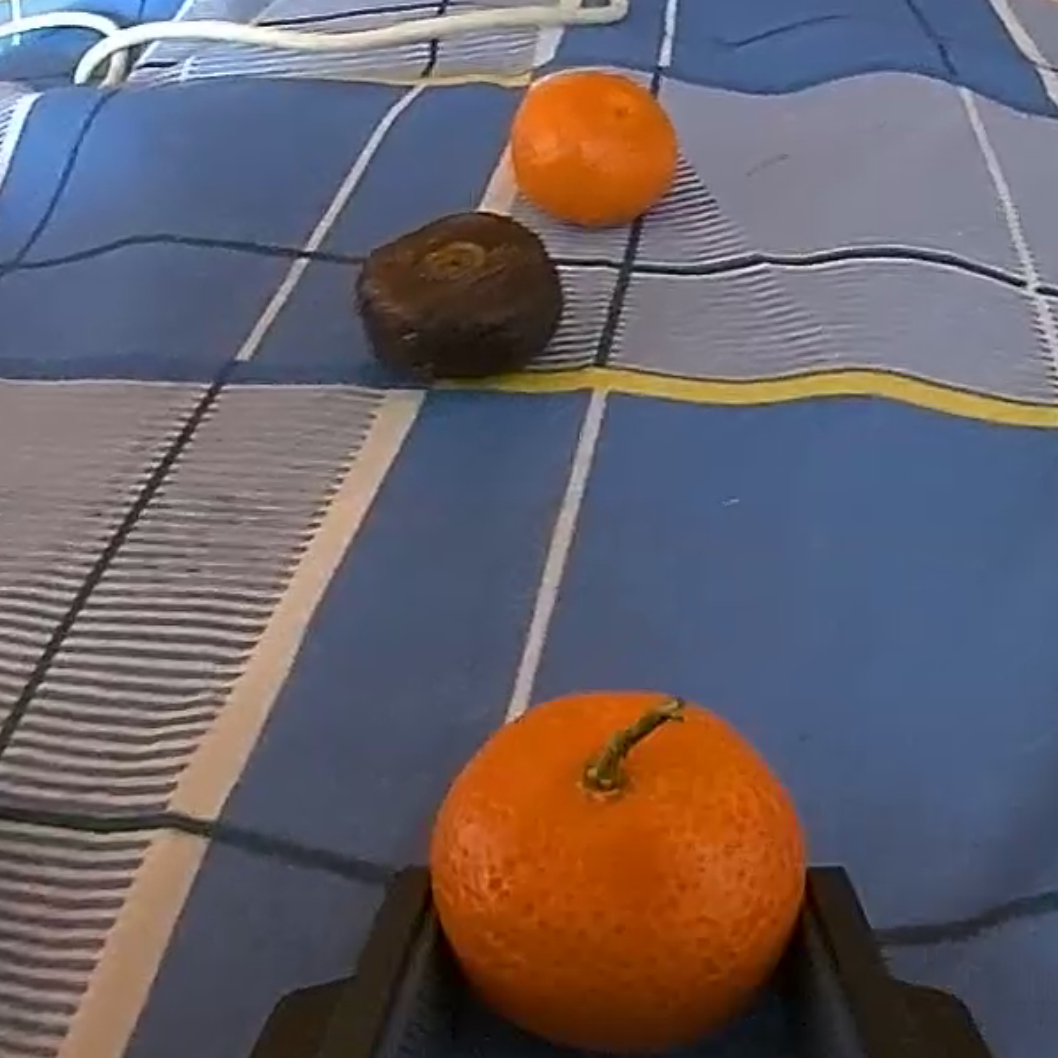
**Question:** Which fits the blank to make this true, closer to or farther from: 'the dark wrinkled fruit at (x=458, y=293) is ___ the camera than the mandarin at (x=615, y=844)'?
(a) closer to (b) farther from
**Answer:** b

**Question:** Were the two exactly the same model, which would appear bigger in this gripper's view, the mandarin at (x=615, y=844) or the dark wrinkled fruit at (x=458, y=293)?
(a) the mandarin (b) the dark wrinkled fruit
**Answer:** a

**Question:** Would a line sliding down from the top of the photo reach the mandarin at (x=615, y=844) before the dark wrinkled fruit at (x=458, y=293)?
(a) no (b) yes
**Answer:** a

